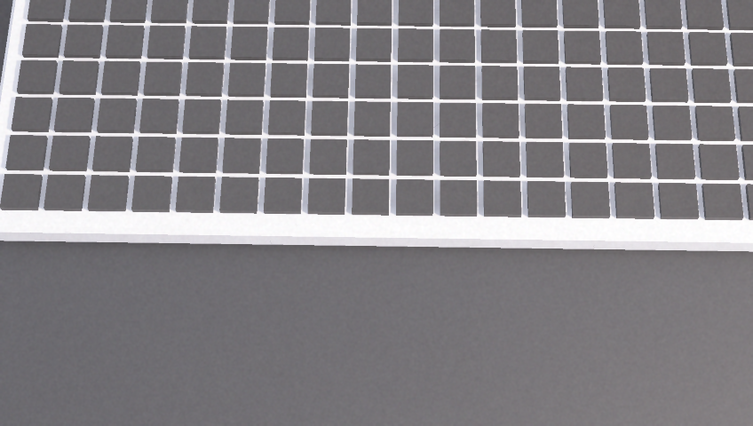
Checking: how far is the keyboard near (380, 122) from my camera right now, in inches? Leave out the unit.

22.3

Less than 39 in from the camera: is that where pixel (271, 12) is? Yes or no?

Yes

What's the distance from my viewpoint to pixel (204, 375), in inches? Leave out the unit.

21.3

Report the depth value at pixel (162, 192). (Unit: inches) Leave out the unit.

21.9

